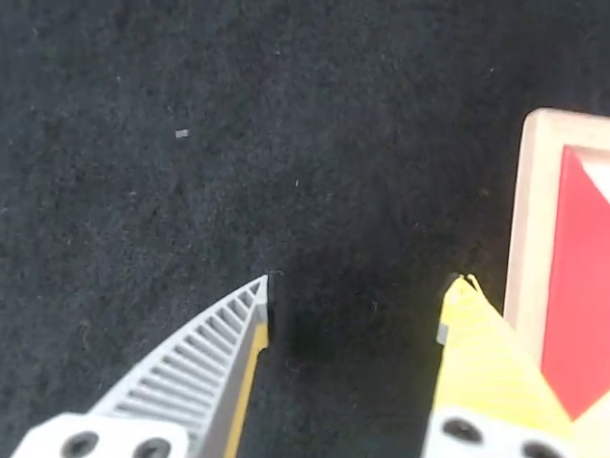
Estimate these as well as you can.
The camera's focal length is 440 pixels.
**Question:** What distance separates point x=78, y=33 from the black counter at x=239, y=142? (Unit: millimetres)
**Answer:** 62 millimetres

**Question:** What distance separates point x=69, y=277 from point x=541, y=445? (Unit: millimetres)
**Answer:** 132 millimetres

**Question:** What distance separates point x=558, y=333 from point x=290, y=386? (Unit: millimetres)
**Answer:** 86 millimetres

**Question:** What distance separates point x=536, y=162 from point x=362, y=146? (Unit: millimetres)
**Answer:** 56 millimetres

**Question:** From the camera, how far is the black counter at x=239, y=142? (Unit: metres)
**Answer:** 0.143 metres

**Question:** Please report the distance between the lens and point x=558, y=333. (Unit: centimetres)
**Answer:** 14.0 centimetres

